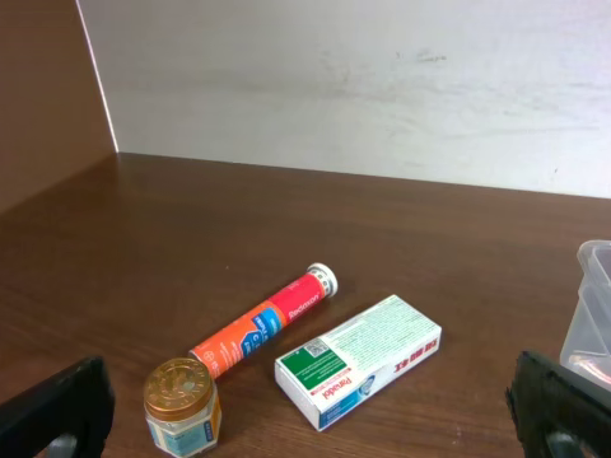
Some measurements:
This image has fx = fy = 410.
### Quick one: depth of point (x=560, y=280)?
396 millimetres

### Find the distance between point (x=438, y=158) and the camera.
590 millimetres

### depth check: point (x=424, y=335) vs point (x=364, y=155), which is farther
point (x=364, y=155)

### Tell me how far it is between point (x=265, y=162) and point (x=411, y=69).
267 millimetres

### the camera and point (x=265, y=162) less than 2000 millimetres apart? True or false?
true

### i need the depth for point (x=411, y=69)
544 millimetres

